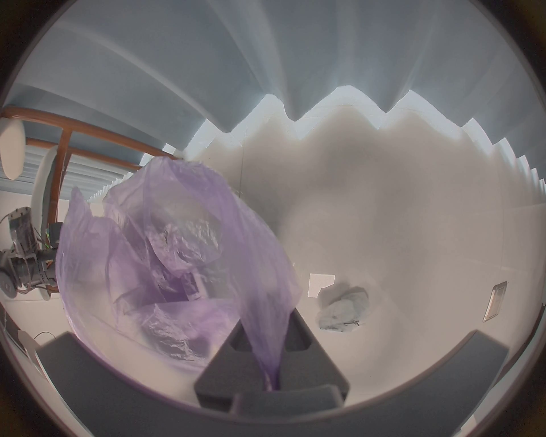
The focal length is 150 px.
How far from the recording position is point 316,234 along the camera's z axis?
310mm

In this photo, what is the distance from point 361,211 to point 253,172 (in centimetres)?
27.5

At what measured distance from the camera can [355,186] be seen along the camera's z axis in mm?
289

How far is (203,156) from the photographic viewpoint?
1.449 feet

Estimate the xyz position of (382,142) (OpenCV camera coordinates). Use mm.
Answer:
(259, -180, 269)

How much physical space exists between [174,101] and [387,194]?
1.885ft

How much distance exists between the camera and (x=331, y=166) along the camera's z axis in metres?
0.308

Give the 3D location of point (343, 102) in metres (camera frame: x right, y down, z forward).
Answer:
(0.189, -0.308, 0.303)

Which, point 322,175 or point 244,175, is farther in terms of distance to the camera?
point 244,175

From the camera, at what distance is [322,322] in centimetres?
22.3

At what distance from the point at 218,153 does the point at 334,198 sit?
36.1cm

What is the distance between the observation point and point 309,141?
0.328 metres

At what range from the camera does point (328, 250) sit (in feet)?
0.982

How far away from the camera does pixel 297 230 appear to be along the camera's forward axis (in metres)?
0.325

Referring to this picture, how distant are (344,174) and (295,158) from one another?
0.122m

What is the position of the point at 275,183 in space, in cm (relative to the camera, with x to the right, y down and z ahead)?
(1.0, -8.5, 35.0)

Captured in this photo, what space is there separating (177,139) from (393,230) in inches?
25.13

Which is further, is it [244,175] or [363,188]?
[244,175]

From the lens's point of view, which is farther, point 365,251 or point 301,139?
point 301,139

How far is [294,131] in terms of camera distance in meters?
0.343

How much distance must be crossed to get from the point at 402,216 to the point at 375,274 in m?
0.135
